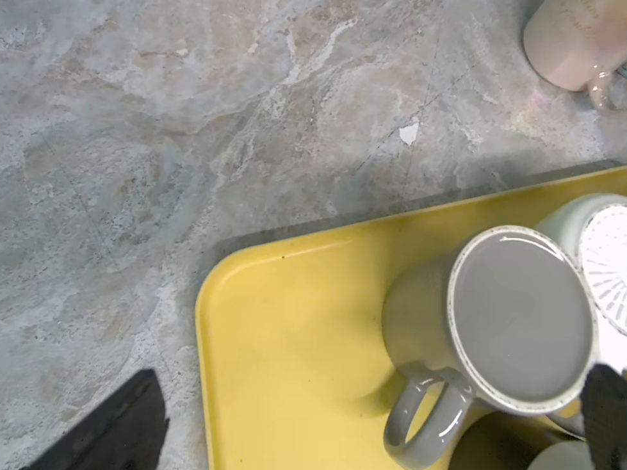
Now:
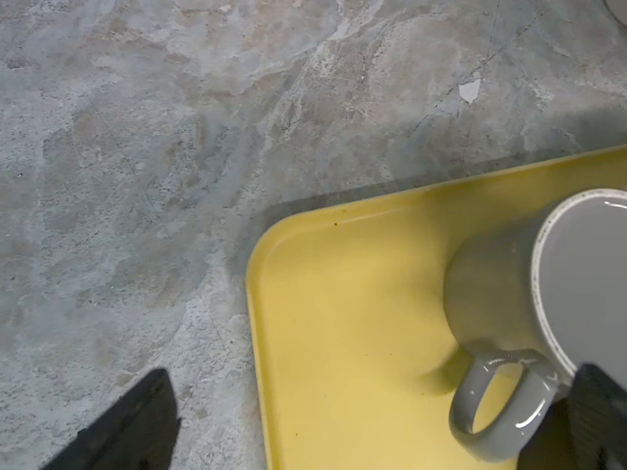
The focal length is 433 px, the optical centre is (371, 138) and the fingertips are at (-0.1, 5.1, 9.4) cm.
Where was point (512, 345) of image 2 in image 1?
[437, 365]
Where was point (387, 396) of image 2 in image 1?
[327, 419]
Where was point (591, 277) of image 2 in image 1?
[497, 302]
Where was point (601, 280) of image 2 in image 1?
[505, 304]
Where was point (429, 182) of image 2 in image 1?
[370, 217]
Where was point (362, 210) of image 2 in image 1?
[307, 244]
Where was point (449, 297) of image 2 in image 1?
[387, 324]
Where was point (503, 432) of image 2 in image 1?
[427, 442]
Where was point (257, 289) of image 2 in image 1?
[206, 321]
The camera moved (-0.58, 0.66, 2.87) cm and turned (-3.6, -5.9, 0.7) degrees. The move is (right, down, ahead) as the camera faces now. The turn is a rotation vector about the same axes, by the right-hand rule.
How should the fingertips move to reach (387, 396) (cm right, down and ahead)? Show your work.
Match in image 1: (327, 419)
Lens distortion: small, but non-square pixels can throw off triangulation
Depth ≈ 24.3 cm
Right of the camera ≈ 0.9 cm
Down from the camera ≈ 13.5 cm
Offset = (right, down, depth) - fingertips = (0.9, 13.5, 24.3) - (-0.1, 5.1, 9.4) = (1.0, 8.4, 14.9) cm
Would the fingertips close on that exact spot? no
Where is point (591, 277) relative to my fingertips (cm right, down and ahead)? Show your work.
Match in image 1: (497, 302)
Lens distortion: small
Corrected for the turn = (497, 302) rotated by (3.6, 5.9, -0.7) degrees = (546, 275)
Parallax in x = 546 - 591 = -45 px
Pixels from centre = 546 - 371 = 175 px
Depth = (focal length × move right - pixels from centre × move ahead) / parallax = (433 × (-0.58) - 175 × 2.87) / (-45) = (-251.14 - 502.25) / (-45) = -753.39 / (-45) = 16.7 cm
Right of the camera ≈ 8.5 cm
Down from the camera ≈ 5.0 cm
Offset = (right, down, depth) - fingertips = (8.5, 5.0, 16.7) - (-0.1, 5.1, 9.4) = (8.6, -0.1, 7.3) cm
Would the fingertips close on that exact spot? no
